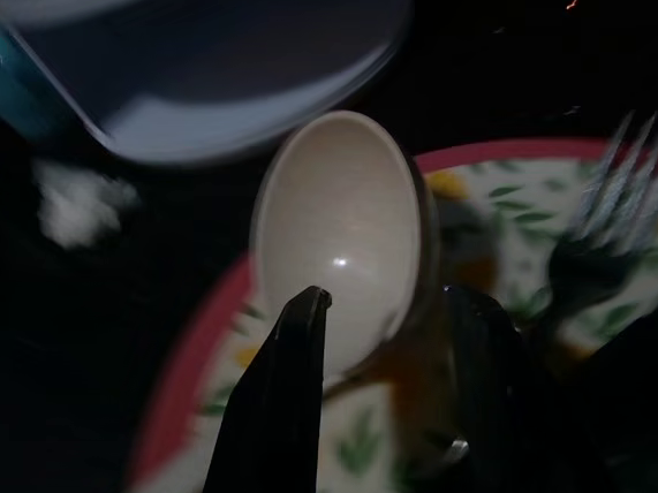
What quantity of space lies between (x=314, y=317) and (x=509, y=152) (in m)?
0.12

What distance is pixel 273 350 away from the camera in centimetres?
8.3

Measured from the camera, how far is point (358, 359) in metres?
0.14

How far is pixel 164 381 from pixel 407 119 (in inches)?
6.57

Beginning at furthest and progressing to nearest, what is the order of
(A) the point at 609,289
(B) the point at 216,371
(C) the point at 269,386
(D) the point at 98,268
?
1. (D) the point at 98,268
2. (B) the point at 216,371
3. (A) the point at 609,289
4. (C) the point at 269,386

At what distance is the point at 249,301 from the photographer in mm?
184

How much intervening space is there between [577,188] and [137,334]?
0.611 ft

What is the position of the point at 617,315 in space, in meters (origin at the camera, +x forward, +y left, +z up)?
(0.132, -0.083, -0.020)

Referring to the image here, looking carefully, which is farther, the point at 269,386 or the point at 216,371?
the point at 216,371

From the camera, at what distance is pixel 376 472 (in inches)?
5.09

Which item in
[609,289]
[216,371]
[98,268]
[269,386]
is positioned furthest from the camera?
[98,268]

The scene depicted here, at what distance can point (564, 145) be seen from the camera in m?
0.17

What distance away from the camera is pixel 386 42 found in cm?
26.4

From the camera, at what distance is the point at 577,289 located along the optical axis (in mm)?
142

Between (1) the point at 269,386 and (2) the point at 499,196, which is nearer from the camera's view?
(1) the point at 269,386

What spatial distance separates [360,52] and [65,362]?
216 millimetres

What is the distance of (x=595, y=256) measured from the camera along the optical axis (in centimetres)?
14.7

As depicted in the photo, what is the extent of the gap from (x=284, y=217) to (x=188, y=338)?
63 mm

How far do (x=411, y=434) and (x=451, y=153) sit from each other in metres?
0.11

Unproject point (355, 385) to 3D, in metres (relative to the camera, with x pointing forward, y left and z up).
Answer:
(0.148, -0.008, -0.043)

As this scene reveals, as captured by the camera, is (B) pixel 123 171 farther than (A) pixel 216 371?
Yes

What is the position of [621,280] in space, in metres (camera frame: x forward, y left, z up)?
(0.137, -0.088, -0.010)

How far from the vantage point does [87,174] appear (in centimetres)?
27.3
